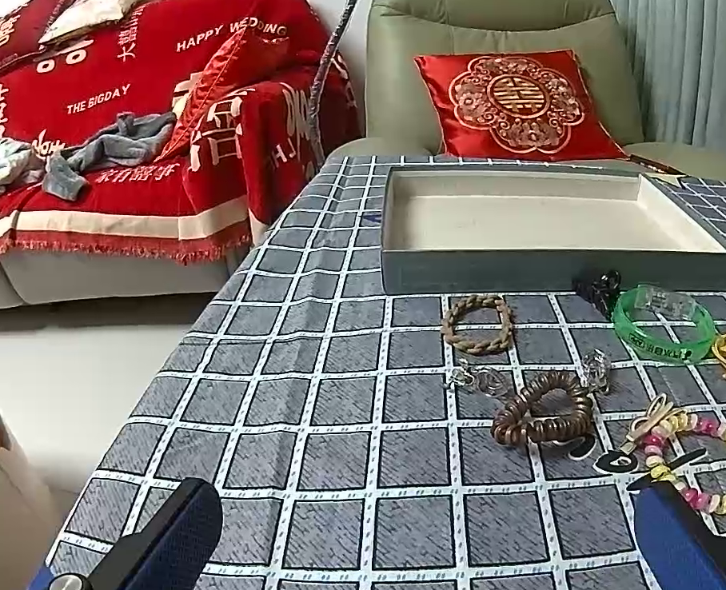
How far back from the lens is point (140, 412)?
around 0.268 metres
Distance of point (451, 412) from the lens?
around 0.252 metres
Find the depth of point (690, 587).
around 0.064 metres
